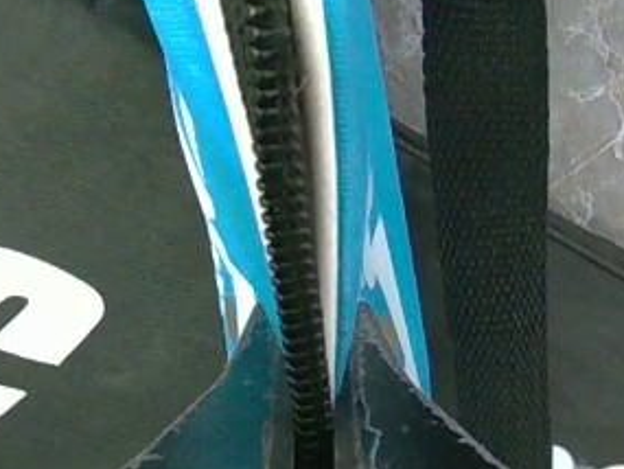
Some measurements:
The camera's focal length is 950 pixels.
Prompt: Is the surface at (195, 415) farther from the camera than the surface at (44, 14), or is it the other way around?
1. the surface at (44, 14) 2. the surface at (195, 415)
Response: 1

Prompt: Please tell me whether the surface at (322, 307) or the surface at (563, 47) is farther from the camera.
1. the surface at (563, 47) 2. the surface at (322, 307)
Response: 1

Prompt: Quick one: depth of the surface at (336, 410)?
1. 0.037m 2. 0.099m 3. 0.060m
Response: 2

